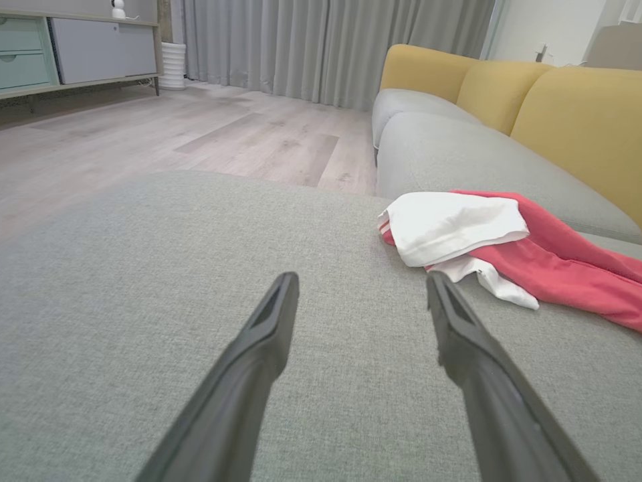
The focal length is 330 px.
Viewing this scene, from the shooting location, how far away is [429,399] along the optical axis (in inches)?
7.75

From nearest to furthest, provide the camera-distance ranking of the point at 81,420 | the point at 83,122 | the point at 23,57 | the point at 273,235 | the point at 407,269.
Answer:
the point at 81,420 < the point at 407,269 < the point at 273,235 < the point at 23,57 < the point at 83,122

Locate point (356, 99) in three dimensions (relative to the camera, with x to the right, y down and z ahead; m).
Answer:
(0.387, -1.531, 3.569)

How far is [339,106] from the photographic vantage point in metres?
3.638

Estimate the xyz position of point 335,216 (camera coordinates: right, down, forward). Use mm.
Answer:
(18, -29, 393)

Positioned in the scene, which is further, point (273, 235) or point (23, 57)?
point (23, 57)

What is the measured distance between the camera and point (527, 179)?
2.388 ft

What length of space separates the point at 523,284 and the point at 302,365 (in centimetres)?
21.2

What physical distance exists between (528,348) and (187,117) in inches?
96.30

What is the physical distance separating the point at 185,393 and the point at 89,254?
0.177 meters

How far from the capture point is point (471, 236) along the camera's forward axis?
0.295 meters

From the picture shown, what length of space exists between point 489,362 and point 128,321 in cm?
24.0

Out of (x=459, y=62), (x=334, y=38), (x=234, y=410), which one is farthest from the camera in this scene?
(x=334, y=38)

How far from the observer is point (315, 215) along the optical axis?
0.392 metres

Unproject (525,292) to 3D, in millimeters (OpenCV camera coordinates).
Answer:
(184, 46, 273)

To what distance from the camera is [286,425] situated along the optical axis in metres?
0.182

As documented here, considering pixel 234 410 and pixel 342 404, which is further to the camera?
pixel 342 404

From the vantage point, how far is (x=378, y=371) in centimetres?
21.1

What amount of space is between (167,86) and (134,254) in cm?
323.2

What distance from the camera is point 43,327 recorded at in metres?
0.229

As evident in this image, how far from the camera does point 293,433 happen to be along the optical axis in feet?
0.588

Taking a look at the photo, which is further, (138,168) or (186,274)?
(138,168)

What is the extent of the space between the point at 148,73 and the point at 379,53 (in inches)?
83.80
